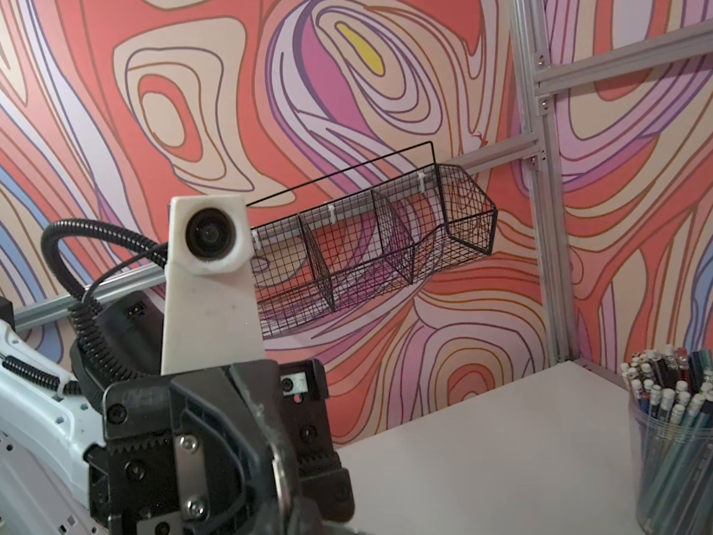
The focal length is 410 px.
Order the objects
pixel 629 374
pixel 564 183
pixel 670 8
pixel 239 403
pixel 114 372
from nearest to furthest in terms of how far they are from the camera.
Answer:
pixel 239 403 < pixel 114 372 < pixel 629 374 < pixel 670 8 < pixel 564 183

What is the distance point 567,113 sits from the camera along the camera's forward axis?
2.409 feet

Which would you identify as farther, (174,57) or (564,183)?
(564,183)

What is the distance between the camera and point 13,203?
1.814 ft

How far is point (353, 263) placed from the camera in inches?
28.37

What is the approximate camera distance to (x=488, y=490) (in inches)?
23.23

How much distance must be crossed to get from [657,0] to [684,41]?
7.3cm

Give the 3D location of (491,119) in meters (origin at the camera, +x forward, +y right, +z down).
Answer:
(0.752, 0.214, -0.228)

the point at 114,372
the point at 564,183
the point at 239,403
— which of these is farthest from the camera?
the point at 564,183

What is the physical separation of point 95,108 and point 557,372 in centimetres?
87.2

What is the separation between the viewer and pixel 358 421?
2.632 ft

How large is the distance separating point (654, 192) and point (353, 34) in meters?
0.471

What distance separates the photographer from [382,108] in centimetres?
69.4

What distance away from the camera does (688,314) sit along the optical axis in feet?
2.134

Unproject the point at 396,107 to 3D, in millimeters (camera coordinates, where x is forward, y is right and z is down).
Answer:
(701, 57, -240)

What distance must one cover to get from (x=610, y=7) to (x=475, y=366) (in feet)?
1.815

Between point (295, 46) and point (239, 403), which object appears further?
point (295, 46)

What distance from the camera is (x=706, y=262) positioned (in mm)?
613

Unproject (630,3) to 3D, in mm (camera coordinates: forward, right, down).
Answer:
(602, 332, -306)

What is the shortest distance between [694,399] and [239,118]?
24.22 inches

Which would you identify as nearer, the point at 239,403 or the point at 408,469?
the point at 239,403

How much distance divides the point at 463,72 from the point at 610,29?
18.7cm

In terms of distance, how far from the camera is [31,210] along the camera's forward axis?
1.842 feet
